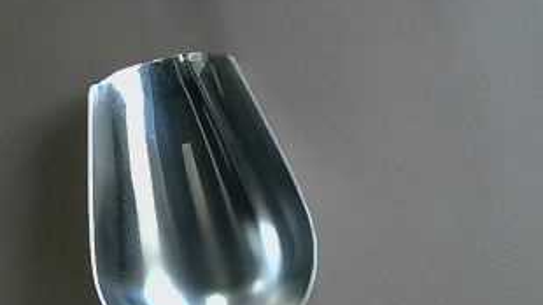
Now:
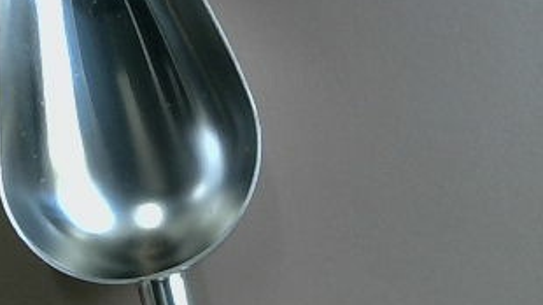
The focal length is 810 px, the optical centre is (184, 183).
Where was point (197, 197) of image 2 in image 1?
[256, 290]
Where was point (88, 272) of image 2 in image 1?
out of view
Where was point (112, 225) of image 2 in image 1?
out of view
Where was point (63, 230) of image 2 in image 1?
out of view
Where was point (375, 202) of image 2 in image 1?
[400, 297]
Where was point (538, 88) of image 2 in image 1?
[533, 207]
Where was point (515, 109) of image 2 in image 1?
[515, 223]
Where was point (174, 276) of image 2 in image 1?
out of view
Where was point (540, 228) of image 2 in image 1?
out of view
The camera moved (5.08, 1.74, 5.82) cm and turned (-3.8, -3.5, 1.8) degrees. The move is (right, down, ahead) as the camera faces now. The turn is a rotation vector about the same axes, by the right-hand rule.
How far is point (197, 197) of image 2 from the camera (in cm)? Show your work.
In image 1: (256, 290)
Lens distortion: small
Without the rotation = (256, 290) rotated by (3.8, 3.5, -1.8) degrees = (308, 233)
Shift in x = 308 - 197 = 111 px
Pixels from centre = 308 - 184 = 124 px
Depth = (focal length * move right - pixels from centre * move ahead) / shift = (810 * 5.08 - 124 * 5.82) / 111 = (4114.8 - 721.68) / 111 = 3393.12 / 111 = 30.6 cm
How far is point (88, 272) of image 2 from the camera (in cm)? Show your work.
In image 1: out of view, so can't triangulate
Estimated depth ~ 28.5 cm
